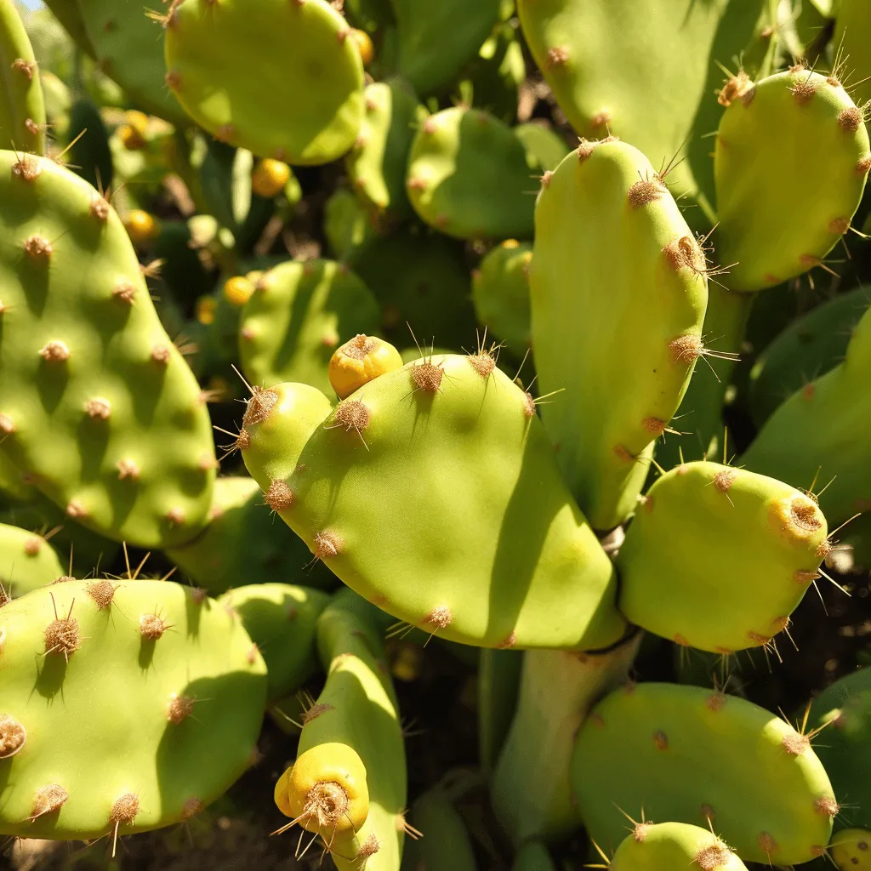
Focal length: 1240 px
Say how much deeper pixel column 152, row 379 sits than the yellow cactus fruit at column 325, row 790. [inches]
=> The gap is 7.5 inches.
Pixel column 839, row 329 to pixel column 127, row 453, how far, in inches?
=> About 18.5 inches.
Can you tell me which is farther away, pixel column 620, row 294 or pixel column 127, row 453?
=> Pixel column 127, row 453 is the more distant one.
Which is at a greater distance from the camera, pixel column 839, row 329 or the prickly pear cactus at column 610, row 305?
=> Looks like pixel column 839, row 329.
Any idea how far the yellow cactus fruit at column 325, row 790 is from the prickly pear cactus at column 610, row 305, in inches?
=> 10.6 inches or so.
